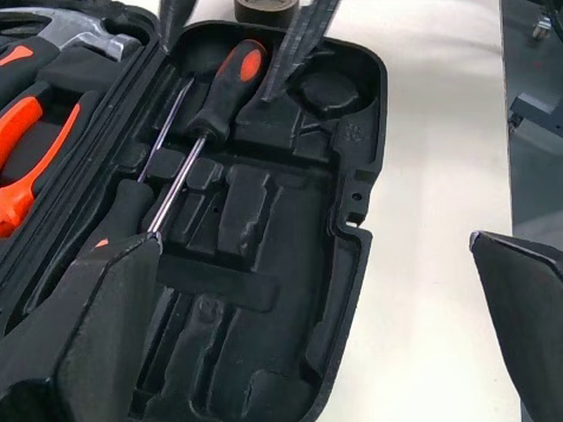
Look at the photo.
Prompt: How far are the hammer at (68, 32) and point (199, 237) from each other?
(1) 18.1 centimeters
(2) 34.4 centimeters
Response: 1

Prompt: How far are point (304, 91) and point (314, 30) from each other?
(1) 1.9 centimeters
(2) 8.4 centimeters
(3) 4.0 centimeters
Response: 3

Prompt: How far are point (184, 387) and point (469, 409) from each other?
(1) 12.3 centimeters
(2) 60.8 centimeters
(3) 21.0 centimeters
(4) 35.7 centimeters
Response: 1

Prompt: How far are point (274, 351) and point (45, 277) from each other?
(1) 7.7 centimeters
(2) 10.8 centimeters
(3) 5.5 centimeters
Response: 2

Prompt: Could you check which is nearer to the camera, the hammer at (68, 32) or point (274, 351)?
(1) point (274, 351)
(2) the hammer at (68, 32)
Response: 1

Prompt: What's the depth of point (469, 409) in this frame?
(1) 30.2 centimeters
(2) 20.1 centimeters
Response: 2

